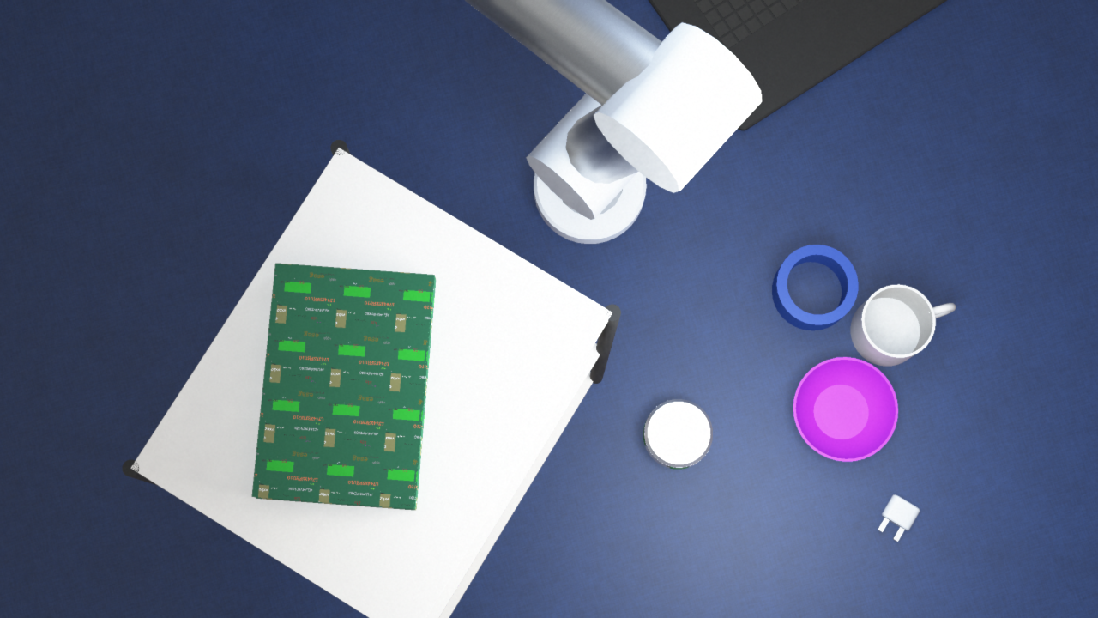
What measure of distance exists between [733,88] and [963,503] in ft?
2.640

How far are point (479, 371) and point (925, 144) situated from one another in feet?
2.729

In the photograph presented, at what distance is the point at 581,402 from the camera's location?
222.2cm

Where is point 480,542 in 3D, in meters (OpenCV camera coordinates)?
(-0.075, 0.255, 1.937)

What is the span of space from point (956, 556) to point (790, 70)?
65.1 cm

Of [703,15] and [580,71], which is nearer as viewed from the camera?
[580,71]

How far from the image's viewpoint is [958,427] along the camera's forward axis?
2219 millimetres

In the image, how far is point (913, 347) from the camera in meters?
2.231

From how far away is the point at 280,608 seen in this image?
85.74 inches

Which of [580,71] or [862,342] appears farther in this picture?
[862,342]

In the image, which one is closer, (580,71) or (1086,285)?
(580,71)

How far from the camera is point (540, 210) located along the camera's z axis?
2230 mm

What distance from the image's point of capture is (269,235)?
7.397 ft

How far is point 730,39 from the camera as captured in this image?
7.503 feet

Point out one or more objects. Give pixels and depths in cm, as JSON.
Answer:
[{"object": "can", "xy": [678, 433], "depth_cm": 218.1}]

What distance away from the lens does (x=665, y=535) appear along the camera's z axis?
2195 mm

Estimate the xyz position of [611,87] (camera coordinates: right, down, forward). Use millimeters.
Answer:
(58, -209, 1661)

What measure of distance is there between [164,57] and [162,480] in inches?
30.63
